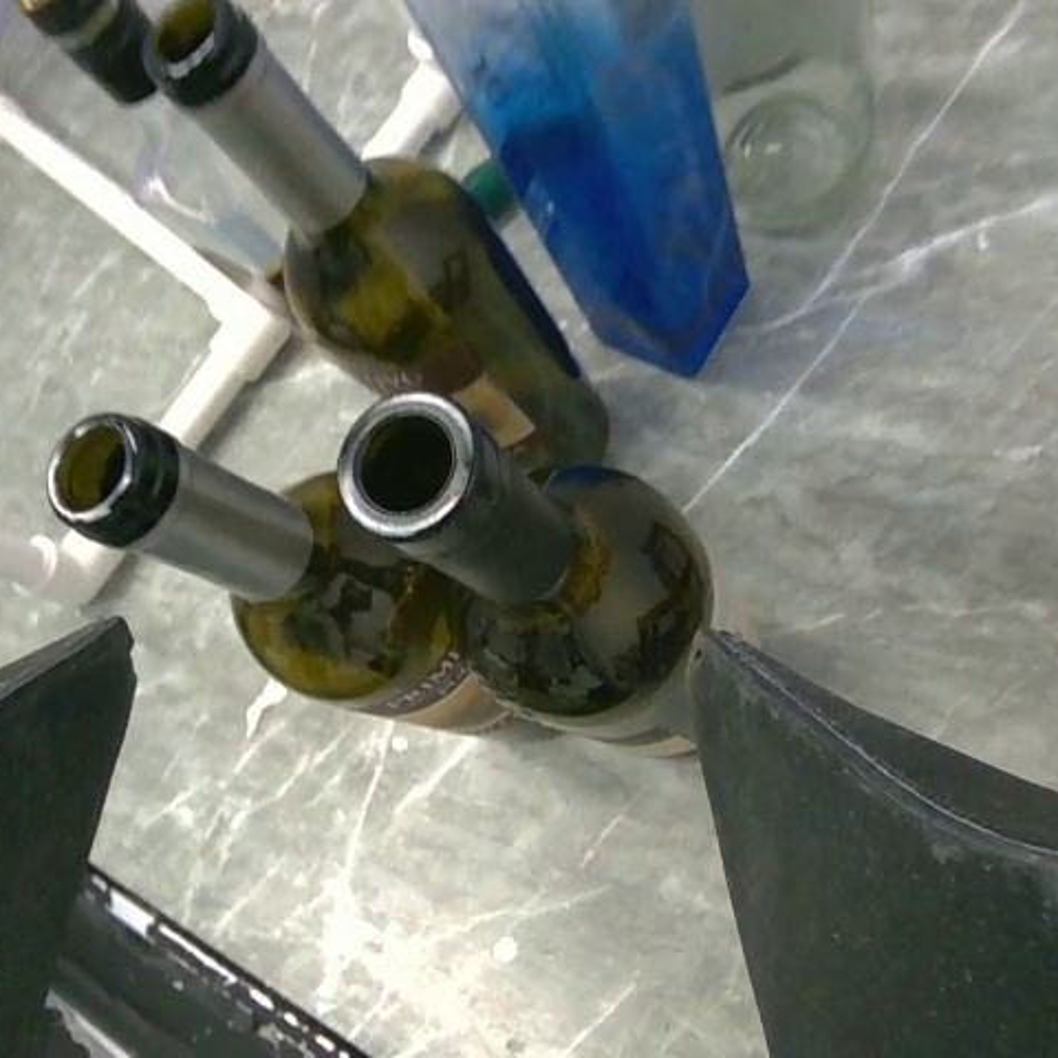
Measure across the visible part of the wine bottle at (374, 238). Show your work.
Actual size ≈ 6.6 cm
Edges: (288, 294), (456, 185)
Size in pixels = √((456 - 288)² + (294 - 185)²) = 200 px
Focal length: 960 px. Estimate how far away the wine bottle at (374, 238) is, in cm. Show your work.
Depth = focal length · actual size / size in pixels = 960 · 6.6 / 200 = 31.7 cm
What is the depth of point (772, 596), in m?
0.423
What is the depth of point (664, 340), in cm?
43.8
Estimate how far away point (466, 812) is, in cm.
45.2
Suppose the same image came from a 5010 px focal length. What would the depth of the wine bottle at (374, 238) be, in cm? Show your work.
Depth = focal length · actual size / size in pixels = 5010 · 6.6 / 200 = 165.3 cm
